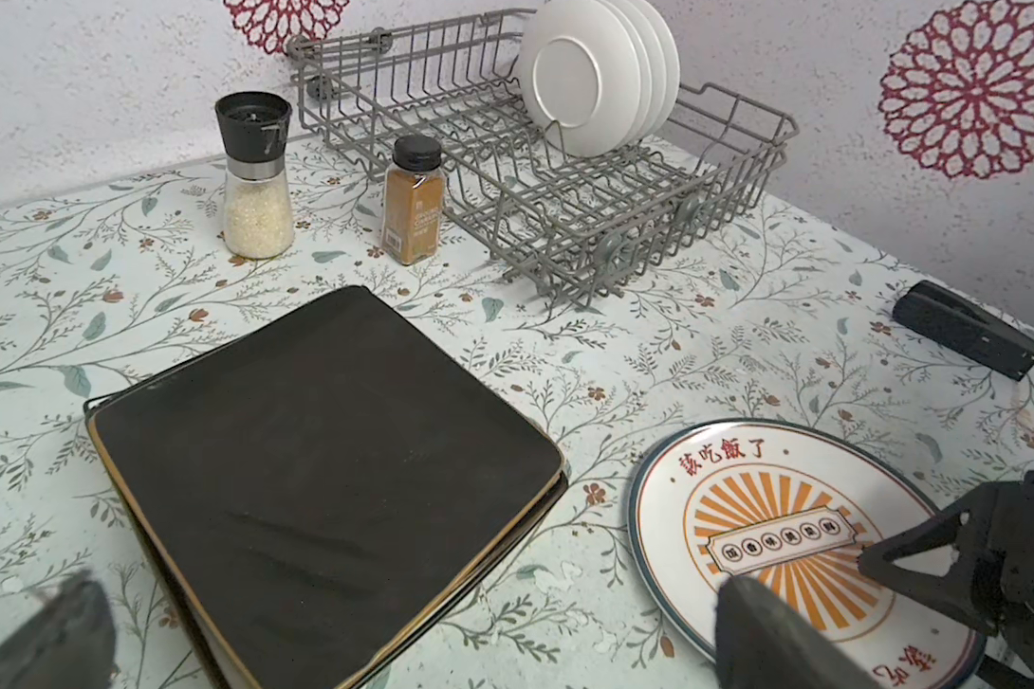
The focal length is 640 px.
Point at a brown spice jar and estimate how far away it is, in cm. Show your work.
Location: (415, 179)
Opposite edges: (411, 264), (416, 136)
Size in the image = √((416 − 411)² + (264 − 136)²) = 128 px
Actual size ≈ 11.1 cm
Distance = focal length × actual size / size in the image = 640 × 11.1 / 128 = 55.5 cm
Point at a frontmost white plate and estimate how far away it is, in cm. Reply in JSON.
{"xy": [751, 499], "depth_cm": 41.7}
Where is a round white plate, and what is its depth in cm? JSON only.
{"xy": [581, 64], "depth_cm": 73.7}
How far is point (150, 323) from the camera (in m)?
0.509
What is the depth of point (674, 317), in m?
0.578
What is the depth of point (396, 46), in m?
0.867
